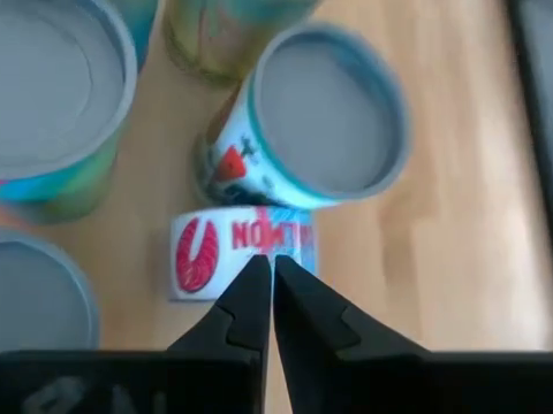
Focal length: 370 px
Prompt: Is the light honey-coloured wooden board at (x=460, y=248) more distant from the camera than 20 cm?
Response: yes

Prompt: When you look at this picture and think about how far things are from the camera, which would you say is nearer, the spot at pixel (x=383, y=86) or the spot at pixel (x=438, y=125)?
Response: spot at pixel (x=383, y=86)

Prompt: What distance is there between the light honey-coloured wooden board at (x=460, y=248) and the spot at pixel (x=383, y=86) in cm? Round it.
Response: 39

